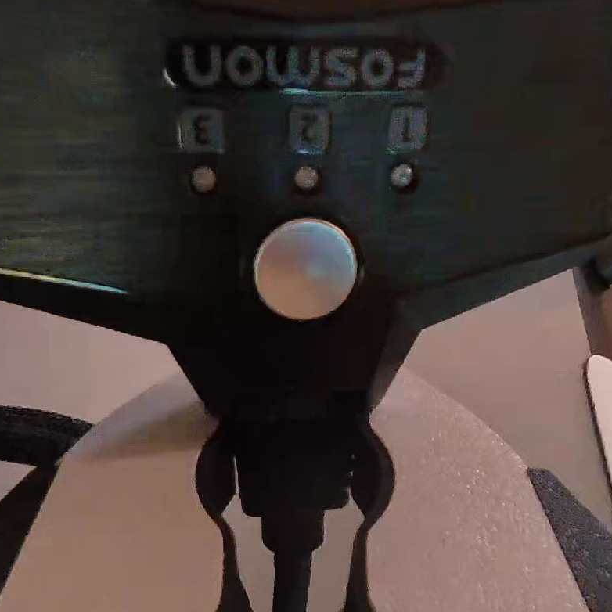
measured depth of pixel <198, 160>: 8 centimeters.
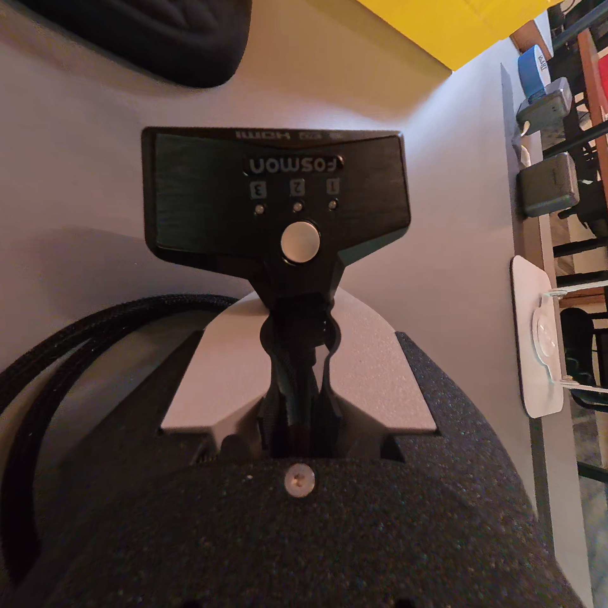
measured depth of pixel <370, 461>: 5 centimeters.
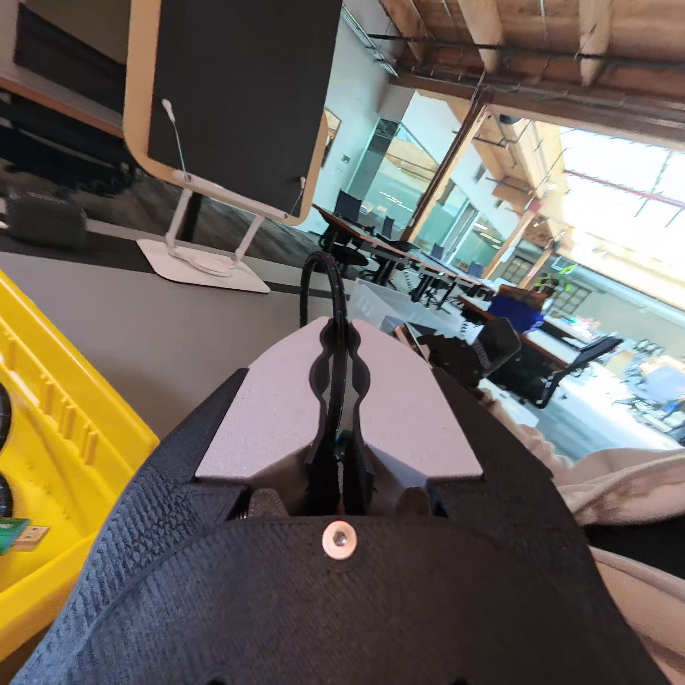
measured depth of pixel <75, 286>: 37 centimeters.
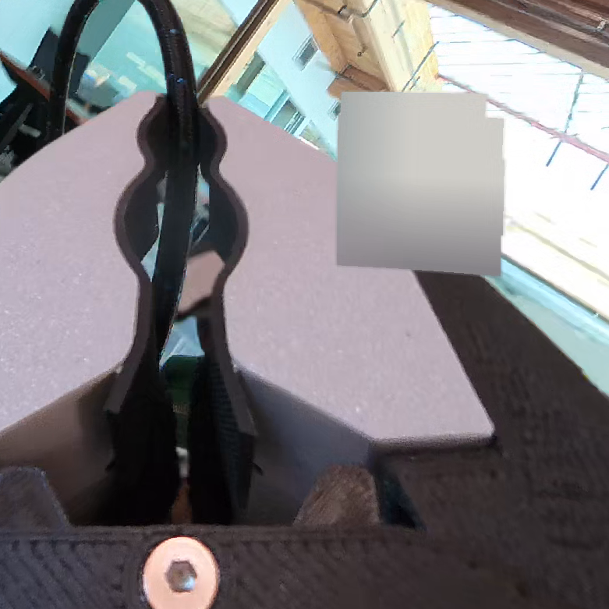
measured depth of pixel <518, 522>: 7 centimeters.
